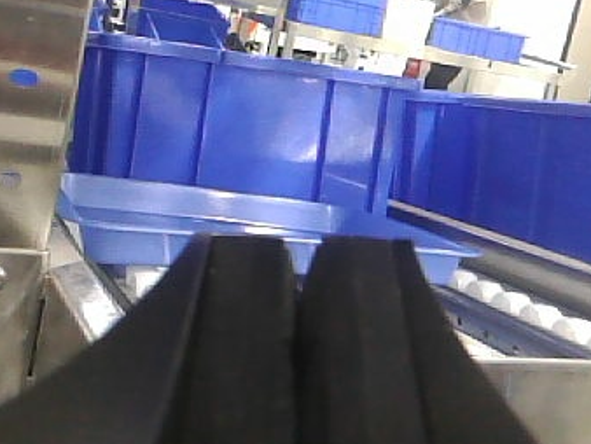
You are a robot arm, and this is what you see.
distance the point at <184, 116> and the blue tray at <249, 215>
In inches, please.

4

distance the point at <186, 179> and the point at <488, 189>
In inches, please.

13

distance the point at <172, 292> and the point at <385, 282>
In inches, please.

1

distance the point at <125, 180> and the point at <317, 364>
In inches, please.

29

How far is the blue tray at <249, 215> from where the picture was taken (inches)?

33

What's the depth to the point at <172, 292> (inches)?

4

